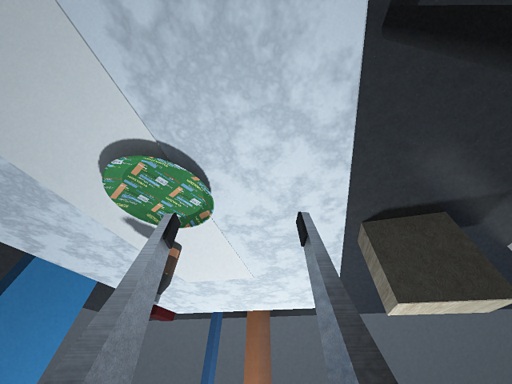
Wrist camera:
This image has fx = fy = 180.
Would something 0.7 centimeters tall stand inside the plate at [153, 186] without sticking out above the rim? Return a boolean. True
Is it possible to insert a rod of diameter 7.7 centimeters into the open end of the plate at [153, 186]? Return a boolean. True
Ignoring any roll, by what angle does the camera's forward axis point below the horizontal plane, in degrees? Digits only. 45
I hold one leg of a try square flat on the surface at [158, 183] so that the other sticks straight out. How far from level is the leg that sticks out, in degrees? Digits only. 90
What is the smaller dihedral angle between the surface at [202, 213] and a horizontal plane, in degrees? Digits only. 35
